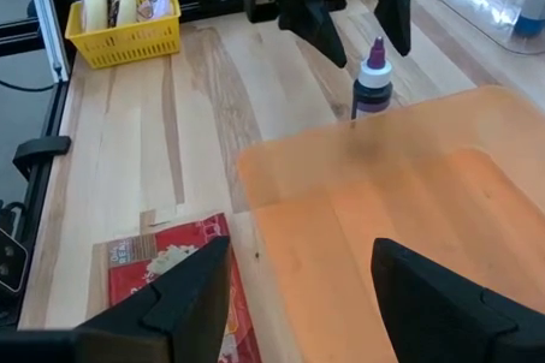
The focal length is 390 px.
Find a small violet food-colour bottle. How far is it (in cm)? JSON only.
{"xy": [371, 99], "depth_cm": 34.9}
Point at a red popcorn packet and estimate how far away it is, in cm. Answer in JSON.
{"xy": [143, 255], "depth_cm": 32.7}
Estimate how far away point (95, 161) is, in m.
0.429
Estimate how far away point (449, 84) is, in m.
0.467
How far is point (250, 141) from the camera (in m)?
0.429
